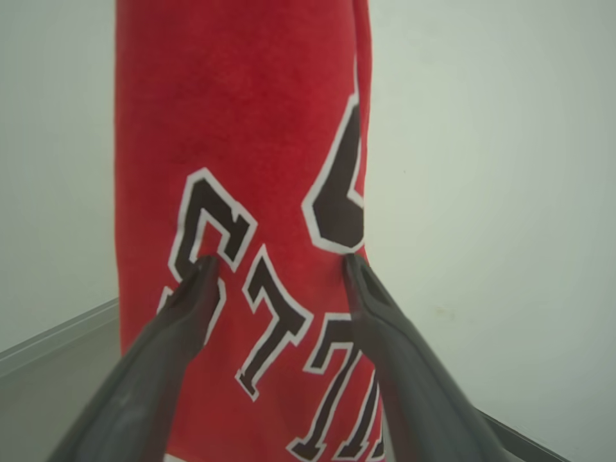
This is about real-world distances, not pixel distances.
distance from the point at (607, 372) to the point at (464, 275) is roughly 0.21m
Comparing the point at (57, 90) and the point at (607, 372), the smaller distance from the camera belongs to the point at (607, 372).
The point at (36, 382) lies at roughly 0.58m from the camera.
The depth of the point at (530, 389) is 0.47m.
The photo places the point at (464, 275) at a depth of 0.49m.
